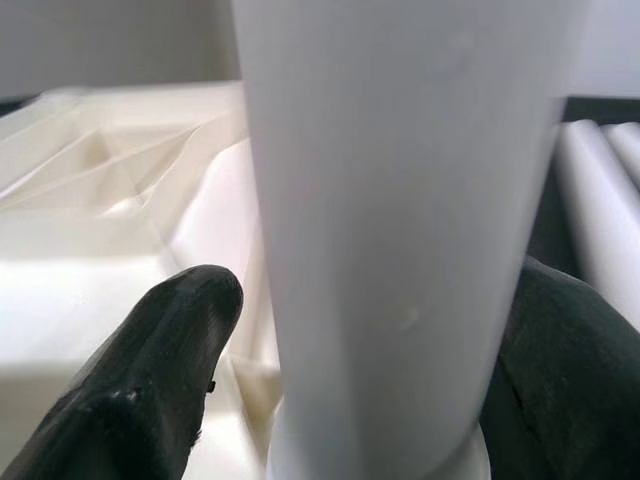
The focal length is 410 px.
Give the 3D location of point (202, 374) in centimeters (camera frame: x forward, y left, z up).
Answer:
(7.7, 2.3, -2.7)

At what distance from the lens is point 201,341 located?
0.248ft

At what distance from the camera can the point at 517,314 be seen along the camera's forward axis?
77 mm

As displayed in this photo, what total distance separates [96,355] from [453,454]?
0.221 ft

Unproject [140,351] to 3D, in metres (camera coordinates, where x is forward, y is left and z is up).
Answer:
(0.061, 0.028, -0.018)

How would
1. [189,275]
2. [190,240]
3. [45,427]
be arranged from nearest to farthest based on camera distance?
1. [45,427]
2. [189,275]
3. [190,240]

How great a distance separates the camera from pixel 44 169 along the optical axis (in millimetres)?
311

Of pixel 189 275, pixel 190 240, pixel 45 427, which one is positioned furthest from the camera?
pixel 190 240

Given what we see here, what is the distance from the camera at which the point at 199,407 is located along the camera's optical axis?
0.247 feet

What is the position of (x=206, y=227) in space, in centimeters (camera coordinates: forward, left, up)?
(24.0, 6.8, 0.3)

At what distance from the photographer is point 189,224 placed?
0.240m

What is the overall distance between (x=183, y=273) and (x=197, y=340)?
0.072 feet

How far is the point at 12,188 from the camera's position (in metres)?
0.283

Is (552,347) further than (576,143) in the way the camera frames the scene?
No

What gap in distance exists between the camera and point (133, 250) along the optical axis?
21.6cm

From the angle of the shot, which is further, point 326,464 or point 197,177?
point 197,177

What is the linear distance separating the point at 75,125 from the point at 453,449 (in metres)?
0.440

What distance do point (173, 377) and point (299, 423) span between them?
3.0cm

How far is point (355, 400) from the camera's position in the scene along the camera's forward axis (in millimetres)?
70

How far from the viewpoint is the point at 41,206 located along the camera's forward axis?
0.262m

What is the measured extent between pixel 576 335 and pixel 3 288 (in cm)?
23.5

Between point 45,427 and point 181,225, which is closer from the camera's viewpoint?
point 45,427

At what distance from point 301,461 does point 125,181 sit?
27.0 cm
